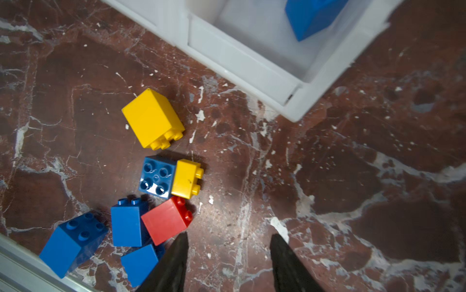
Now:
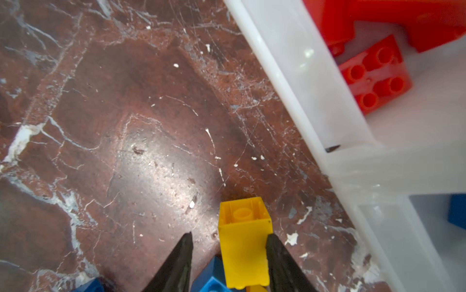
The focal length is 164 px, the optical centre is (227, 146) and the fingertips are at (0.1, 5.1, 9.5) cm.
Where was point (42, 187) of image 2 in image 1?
[39, 163]
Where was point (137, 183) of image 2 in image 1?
[90, 130]
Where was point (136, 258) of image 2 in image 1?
[107, 184]
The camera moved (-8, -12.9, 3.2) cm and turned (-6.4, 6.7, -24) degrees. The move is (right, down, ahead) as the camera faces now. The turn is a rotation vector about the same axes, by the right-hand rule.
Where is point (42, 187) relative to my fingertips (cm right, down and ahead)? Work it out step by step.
In image 1: (39, 163)
Lens distortion: small
Without the rotation = (39, 163) rotated by (6.4, -6.7, 24) degrees = (-2, 49)
Parallax in y = 49 - 187 = -138 px
Pixels from centre = 49 - 146 = -97 px
Depth = (focal length * move down - pixels from centre * move ahead) / parallax = (164 * (-12.9) - (-97) * 3.2) / (-138) = (-2115.6 - (-310.4)) / (-138) = -1805.2 / (-138) = 13.1 cm
Right of the camera ≈ -14.9 cm
Down from the camera ≈ 3.1 cm
From the fingertips = (right, down, depth) - fingertips = (-14.9, 3.1, 13.1) - (0.1, 5.1, 9.5) = (-15.0, -2.0, 3.6) cm
Between the fingers? no
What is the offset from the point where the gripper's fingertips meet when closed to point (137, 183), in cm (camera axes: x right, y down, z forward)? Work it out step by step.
In image 1: (90, 130)
Lens distortion: small
Without the rotation = (90, 130) rotated by (6.4, -6.7, 24) degrees = (74, 41)
Parallax in y = 41 - 183 = -142 px
Pixels from centre = 41 - 146 = -105 px
Depth = (focal length * move down - pixels from centre * move ahead) / parallax = (164 * (-12.9) - (-105) * 3.2) / (-142) = (-2115.6 - (-336)) / (-142) = -1779.6 / (-142) = 12.5 cm
Right of the camera = (x - centre x) * depth / focal length = (137 - 227) * 12.5 / 164 = -6.9 cm
Down from the camera = (y - centre y) * depth / focal length = (183 - 146) * 12.5 / 164 = 2.8 cm
From the fingertips = (right, down, depth) - fingertips = (-6.9, 2.8, 12.5) - (0.1, 5.1, 9.5) = (-7.0, -2.3, 3.0) cm
Between the fingers? no
